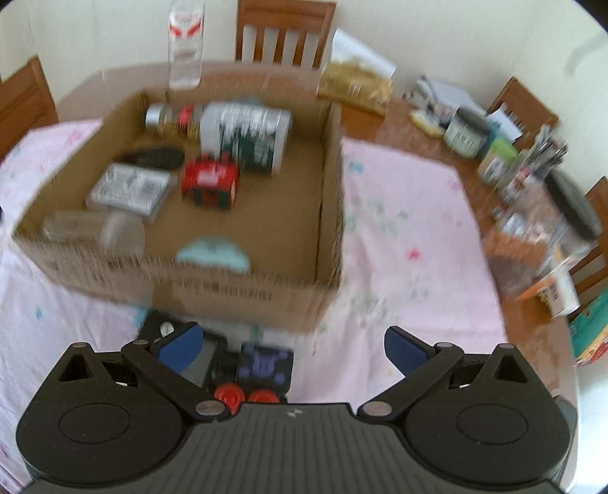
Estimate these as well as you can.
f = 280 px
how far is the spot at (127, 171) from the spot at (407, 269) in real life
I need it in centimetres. About 29.7 centimetres
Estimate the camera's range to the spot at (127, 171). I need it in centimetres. About 24.1 centimetres
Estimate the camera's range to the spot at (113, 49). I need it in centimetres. About 86.1 centimetres
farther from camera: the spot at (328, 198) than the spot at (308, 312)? Yes
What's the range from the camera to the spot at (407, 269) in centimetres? About 26.3 centimetres
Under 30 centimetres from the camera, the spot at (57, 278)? Yes
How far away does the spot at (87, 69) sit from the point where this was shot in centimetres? About 91.0 centimetres
